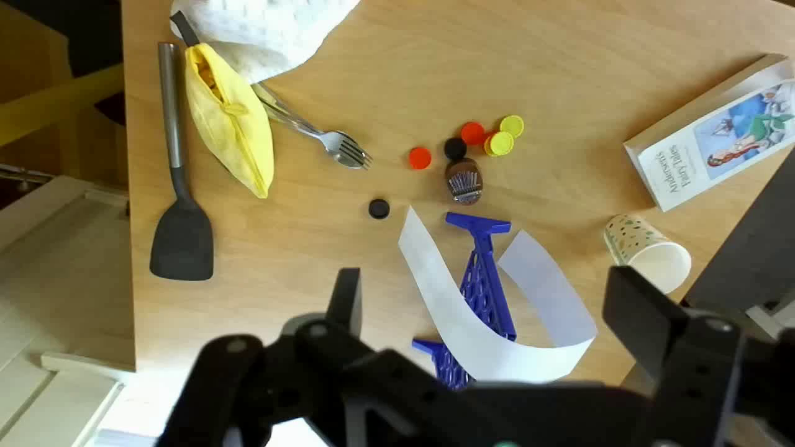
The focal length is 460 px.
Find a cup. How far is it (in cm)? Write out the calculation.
Position in the image: (645, 248)
Opposite edges: (606, 223), (684, 281)
Size in the image = √((684 − 606)² + (281 − 223)²) = 97 px
Actual size ≈ 13.5 cm
Distance = focal length × actual size / size in the image = 460 × 13.5 / 97 = 64.0 cm
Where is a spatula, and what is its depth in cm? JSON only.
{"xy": [182, 238], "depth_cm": 70.2}
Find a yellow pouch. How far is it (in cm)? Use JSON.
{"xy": [229, 117], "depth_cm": 57.0}
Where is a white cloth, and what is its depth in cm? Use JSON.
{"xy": [267, 31], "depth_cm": 49.6}
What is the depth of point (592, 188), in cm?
69.2
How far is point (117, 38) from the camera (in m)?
1.219
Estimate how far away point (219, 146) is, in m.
0.592
